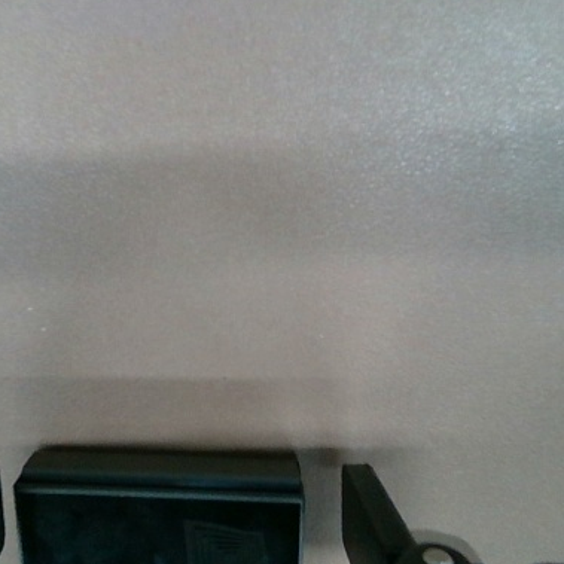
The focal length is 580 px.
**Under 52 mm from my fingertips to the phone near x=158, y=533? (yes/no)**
Yes.

